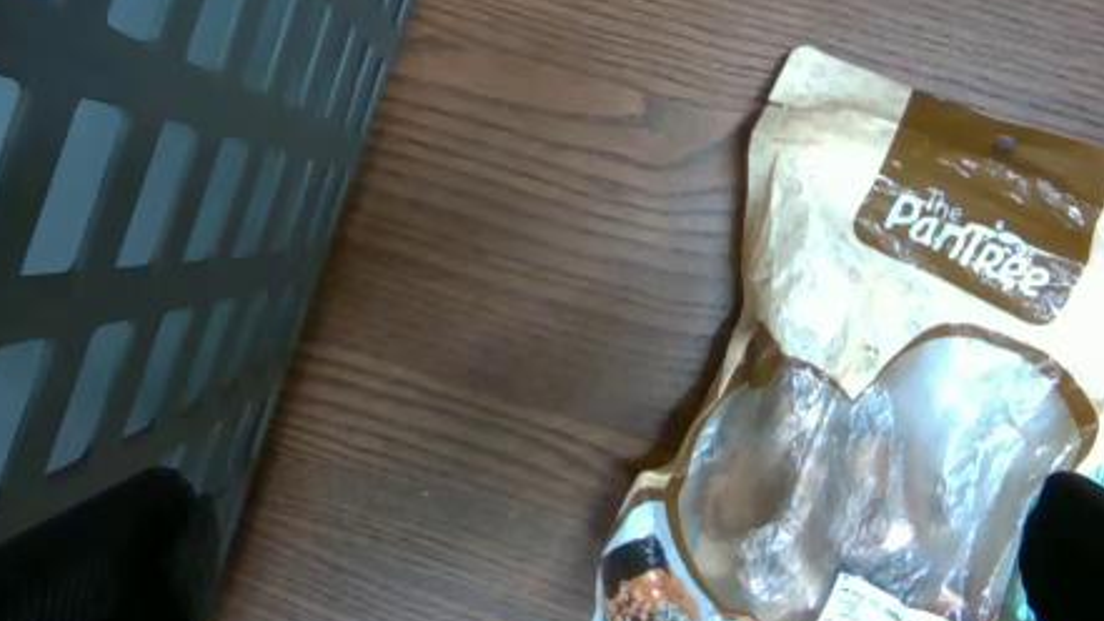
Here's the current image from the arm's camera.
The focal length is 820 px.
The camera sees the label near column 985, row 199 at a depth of 26.1 cm.
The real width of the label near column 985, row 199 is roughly 7.0 cm.
